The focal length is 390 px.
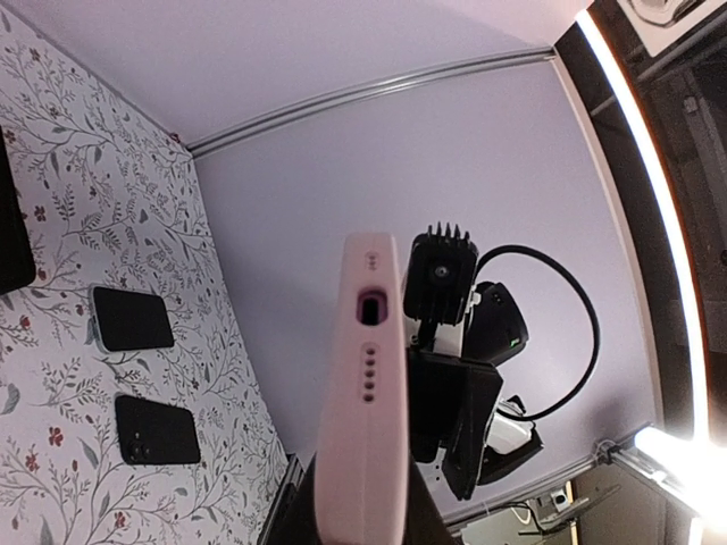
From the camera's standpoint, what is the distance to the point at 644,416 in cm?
80.5

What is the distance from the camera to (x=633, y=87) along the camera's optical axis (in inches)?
63.20

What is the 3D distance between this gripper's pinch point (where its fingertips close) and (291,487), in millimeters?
739

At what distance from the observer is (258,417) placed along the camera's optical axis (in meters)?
0.687

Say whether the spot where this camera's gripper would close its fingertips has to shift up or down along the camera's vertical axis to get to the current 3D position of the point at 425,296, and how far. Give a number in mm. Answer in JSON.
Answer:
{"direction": "up", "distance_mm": 35}

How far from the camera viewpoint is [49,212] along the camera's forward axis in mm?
289

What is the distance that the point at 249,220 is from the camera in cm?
82.1

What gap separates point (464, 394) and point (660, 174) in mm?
2175

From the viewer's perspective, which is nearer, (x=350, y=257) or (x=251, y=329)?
(x=350, y=257)

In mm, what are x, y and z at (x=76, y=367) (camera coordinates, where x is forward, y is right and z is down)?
(275, -253, 89)

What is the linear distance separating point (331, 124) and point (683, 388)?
9.901ft

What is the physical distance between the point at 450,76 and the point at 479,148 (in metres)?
0.192

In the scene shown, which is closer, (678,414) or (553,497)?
(553,497)

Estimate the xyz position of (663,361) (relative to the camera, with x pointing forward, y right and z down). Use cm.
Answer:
(220.8, 224.8, 69.8)

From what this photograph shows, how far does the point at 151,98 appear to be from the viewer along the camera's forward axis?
564mm

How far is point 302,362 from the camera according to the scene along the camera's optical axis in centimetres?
80.8

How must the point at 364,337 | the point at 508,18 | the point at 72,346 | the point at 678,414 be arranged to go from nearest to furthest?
the point at 364,337 < the point at 72,346 < the point at 508,18 < the point at 678,414

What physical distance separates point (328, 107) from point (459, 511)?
1.003 metres

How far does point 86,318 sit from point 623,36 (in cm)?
324.5

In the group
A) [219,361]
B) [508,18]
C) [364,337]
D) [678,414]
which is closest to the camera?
[364,337]

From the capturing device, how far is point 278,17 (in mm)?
497

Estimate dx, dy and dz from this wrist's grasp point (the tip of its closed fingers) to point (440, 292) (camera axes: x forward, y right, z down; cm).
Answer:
(11.8, 4.4, -3.8)

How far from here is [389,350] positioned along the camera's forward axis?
0.239 ft

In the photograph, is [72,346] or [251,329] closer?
[72,346]

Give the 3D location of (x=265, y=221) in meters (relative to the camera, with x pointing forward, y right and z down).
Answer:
(0.821, -0.206, -0.098)

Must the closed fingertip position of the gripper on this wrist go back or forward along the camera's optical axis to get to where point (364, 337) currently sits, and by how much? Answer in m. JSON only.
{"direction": "back", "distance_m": 0.018}

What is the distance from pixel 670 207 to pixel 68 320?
2.379 meters
